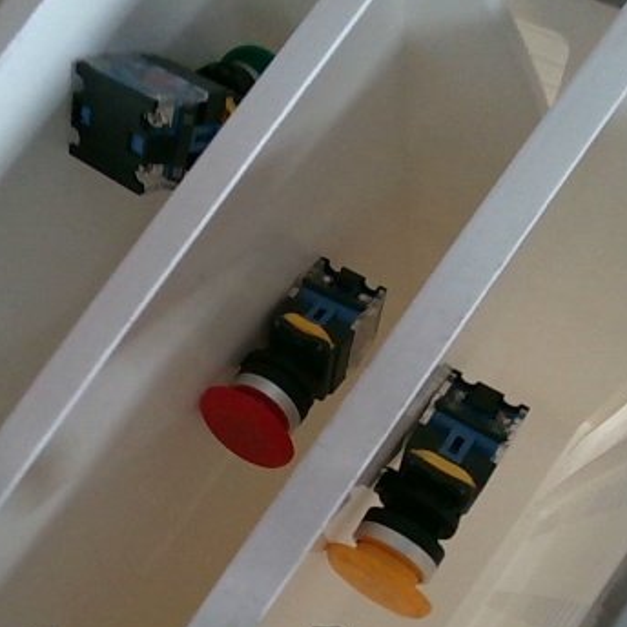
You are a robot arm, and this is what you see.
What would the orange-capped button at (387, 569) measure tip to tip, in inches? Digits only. 1.5
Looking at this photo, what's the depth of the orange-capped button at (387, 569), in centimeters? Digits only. 23.0
